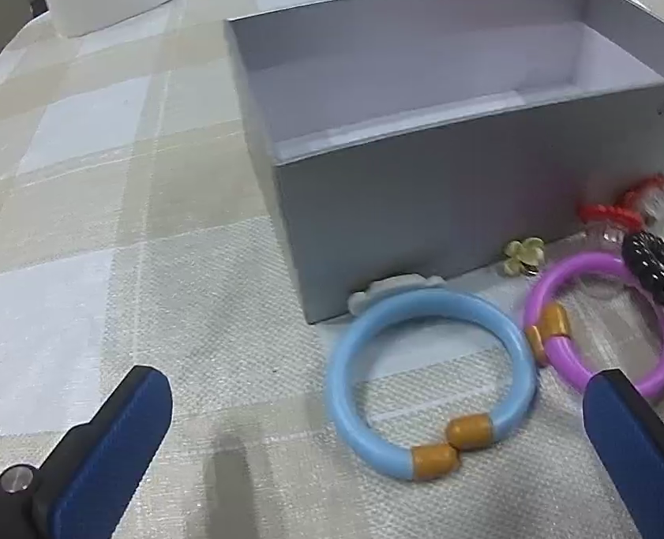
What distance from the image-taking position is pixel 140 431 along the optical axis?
0.317 feet

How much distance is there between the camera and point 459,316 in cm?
14.2

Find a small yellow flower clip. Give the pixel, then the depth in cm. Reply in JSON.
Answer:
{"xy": [524, 254], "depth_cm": 15.4}

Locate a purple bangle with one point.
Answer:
[603,325]

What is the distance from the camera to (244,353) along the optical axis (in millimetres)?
147

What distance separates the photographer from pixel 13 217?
198 millimetres

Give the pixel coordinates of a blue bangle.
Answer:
[429, 372]

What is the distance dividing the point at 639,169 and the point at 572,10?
0.343 ft

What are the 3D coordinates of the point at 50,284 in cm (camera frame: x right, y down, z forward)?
(-11.2, 0.7, 17.0)

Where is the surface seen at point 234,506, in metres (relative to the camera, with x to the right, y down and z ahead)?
(-0.027, 0.063, 0.117)

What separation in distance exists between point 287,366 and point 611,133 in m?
0.123

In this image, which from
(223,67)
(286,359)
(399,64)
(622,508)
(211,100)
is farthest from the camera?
(223,67)

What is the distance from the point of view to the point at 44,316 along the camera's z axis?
0.526 feet

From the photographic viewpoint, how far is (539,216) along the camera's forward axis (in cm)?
14.9

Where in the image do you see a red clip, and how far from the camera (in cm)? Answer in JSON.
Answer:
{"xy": [619, 214], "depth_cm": 14.4}

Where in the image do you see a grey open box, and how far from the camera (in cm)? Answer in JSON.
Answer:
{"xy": [477, 144], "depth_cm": 11.6}

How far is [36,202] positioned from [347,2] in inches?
6.67

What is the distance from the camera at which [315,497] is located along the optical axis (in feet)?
0.385

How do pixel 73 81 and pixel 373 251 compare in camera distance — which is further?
pixel 73 81

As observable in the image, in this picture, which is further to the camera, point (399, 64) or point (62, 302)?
point (399, 64)

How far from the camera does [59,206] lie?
0.655 ft

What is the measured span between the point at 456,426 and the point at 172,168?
0.162 m
